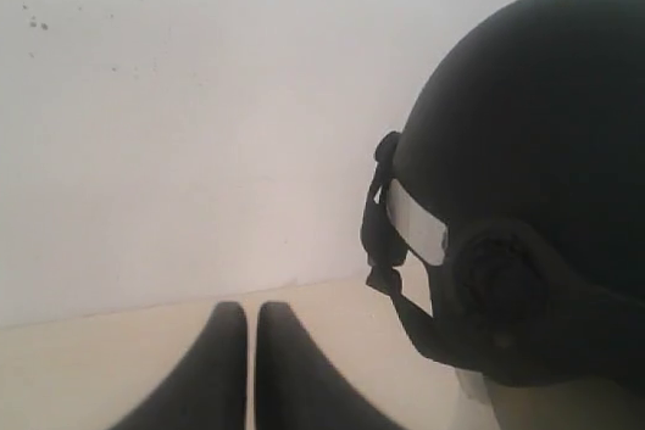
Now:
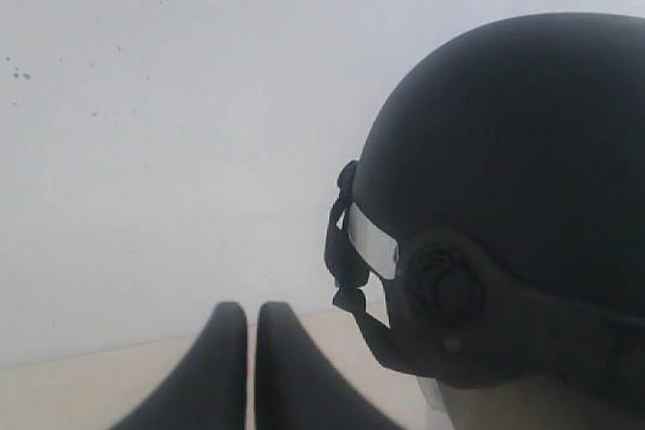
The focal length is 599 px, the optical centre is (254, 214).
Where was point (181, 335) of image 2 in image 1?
[195, 299]
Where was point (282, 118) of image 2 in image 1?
[308, 79]
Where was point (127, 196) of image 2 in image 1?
[145, 156]
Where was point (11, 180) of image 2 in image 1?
[26, 136]
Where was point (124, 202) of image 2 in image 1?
[142, 163]
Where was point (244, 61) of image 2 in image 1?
[272, 17]
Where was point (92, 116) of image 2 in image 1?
[110, 71]
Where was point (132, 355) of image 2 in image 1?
[146, 317]
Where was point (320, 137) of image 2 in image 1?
[347, 100]
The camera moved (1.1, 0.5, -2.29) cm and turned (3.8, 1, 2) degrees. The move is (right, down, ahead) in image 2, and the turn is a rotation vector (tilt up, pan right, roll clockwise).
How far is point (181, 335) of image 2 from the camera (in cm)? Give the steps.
Match in image 1: (195, 299)
Lens distortion: small
Without the rotation = (195, 299) rotated by (-3.8, -1, -2) degrees = (187, 342)
Disparity in y = 342 − 335 = 7 px, too small to triangulate
Depth ≈ 75.2 cm
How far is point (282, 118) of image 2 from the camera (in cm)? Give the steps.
Match in image 1: (308, 79)
Lens distortion: small
Without the rotation = (308, 79) rotated by (-3.8, -1, -2) degrees = (293, 119)
Disparity in x = 293 − 282 = 11 px
Pixels from centre = 293 − 254 = 39 px
Depth = (focal length × move right − pixels from centre × move ahead) ÷ disparity = (599 × 1.1 − 39 × (-2.29)) ÷ 11 = (658.9 − (-89.31)) ÷ 11 = 748.21 ÷ 11 = 68.0 cm
